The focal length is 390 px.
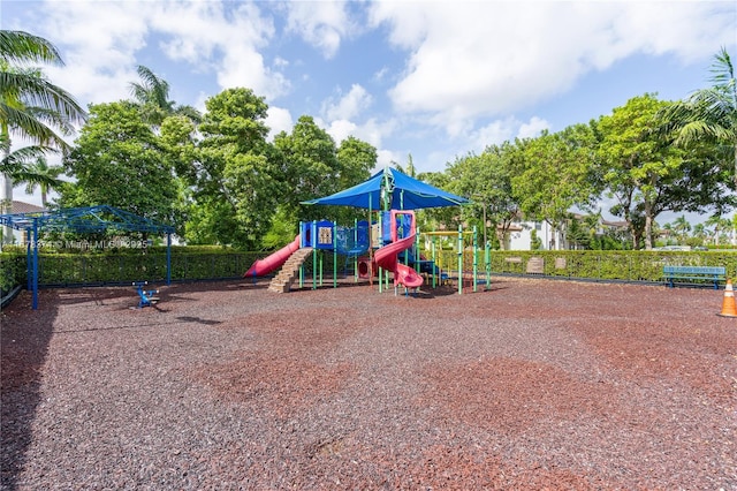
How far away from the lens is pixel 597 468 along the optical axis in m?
2.83

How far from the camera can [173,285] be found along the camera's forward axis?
15672mm

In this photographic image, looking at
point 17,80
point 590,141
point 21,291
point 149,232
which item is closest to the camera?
point 17,80

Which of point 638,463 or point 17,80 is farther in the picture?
point 17,80

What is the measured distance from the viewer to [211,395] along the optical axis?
13.8 feet

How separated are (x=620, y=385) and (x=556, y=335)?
8.04 ft

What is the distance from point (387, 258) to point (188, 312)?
594 cm

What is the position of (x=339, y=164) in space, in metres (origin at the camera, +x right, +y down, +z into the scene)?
(-1.73, -4.78, 22.89)

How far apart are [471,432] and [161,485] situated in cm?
241

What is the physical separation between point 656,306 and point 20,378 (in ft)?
42.8

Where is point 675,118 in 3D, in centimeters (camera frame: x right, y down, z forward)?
(1321, -548, 1673)

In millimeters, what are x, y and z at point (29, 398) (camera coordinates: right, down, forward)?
(-3633, 1635, 4164)

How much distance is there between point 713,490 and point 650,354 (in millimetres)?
3566

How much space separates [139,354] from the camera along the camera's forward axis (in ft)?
19.2

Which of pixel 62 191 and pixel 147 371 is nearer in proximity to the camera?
pixel 147 371

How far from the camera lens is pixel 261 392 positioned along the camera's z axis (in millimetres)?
4293

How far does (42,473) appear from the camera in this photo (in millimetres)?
2799

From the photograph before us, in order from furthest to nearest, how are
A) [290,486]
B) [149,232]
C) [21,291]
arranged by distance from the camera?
[149,232], [21,291], [290,486]

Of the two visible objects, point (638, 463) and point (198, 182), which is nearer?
point (638, 463)

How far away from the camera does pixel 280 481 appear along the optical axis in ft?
8.85

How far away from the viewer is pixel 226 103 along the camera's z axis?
19.4 meters

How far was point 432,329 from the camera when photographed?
7.54 m

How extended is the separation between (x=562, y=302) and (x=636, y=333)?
4071 millimetres
